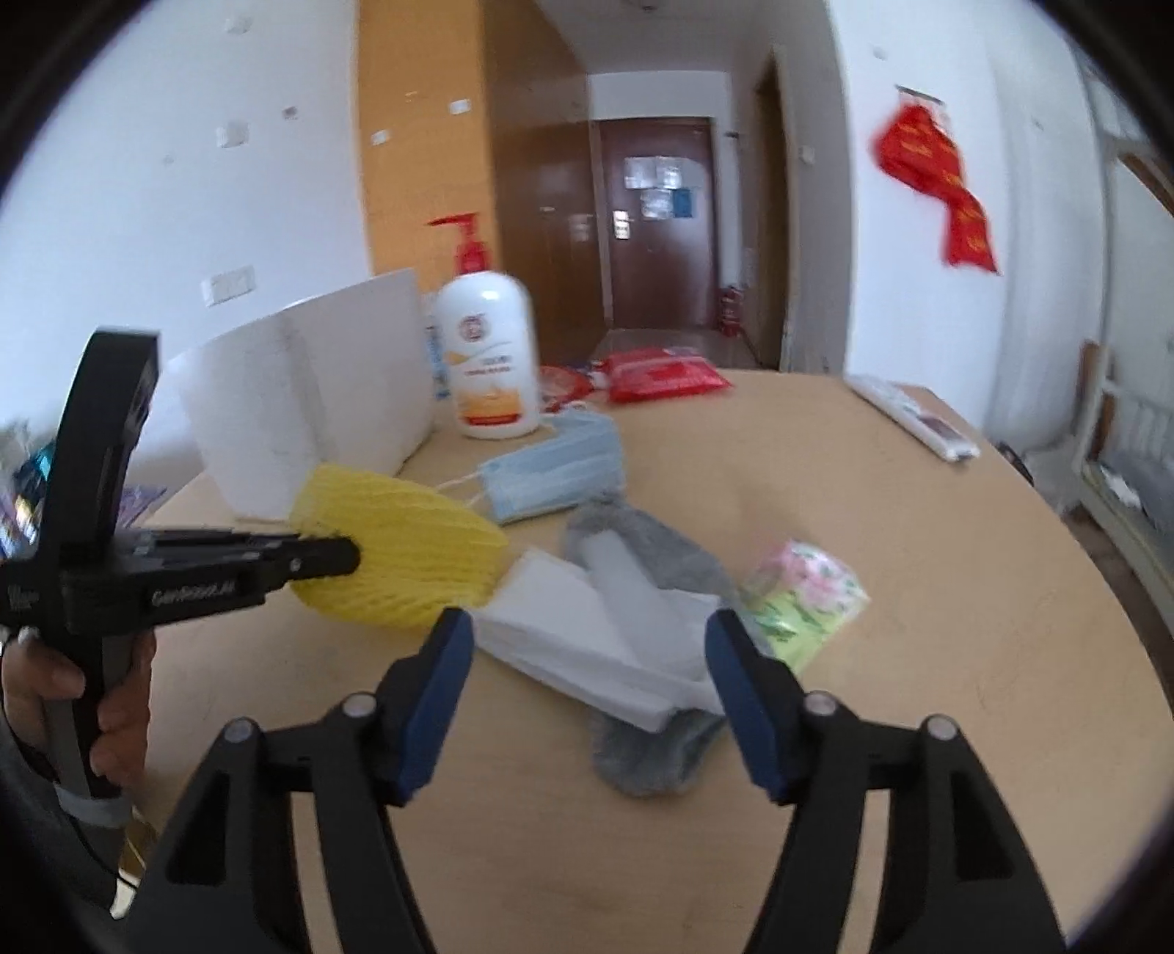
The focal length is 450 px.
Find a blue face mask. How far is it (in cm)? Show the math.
Position in the image: (552, 475)
Endpoints: (482, 484), (620, 442)
Size in pixels = sqrt((620 - 482)**2 + (484 - 442)**2) = 144 px
True size ~ 9.3 cm
Depth = focal length * true size / size in pixels = 450 * 9.3 / 144 = 29.1 cm
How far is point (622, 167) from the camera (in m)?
3.124
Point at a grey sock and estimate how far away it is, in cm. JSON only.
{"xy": [642, 763], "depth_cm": 14.1}
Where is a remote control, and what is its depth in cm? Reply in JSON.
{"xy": [935, 432], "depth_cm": 31.5}
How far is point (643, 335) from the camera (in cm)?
371.8
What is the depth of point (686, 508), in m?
0.285
